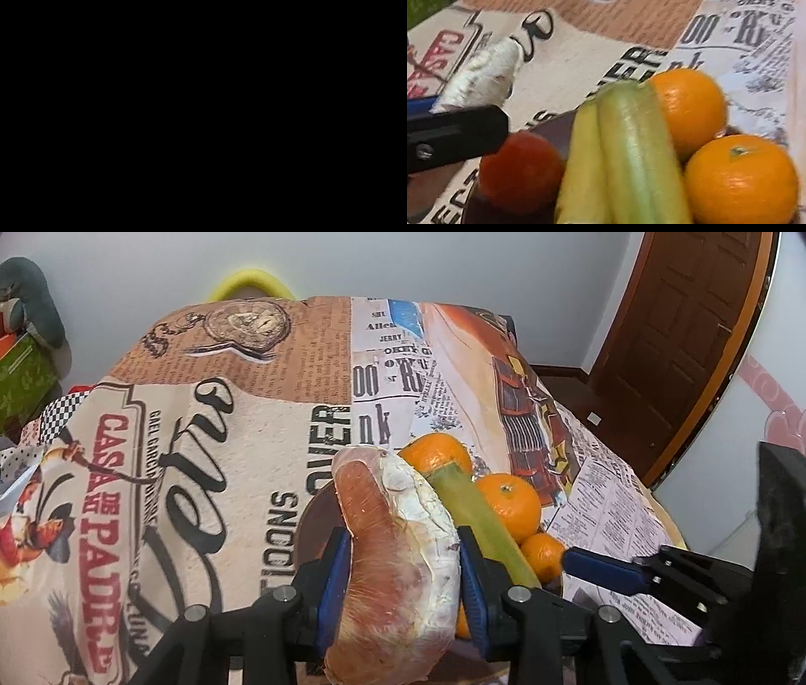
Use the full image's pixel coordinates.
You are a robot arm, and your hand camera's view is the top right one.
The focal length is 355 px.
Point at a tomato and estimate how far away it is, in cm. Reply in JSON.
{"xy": [521, 173], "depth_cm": 18.4}
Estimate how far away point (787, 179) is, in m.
0.166
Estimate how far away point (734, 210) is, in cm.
16.4
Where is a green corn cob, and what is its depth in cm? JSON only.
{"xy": [647, 184], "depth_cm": 15.3}
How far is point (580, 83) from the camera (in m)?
0.316
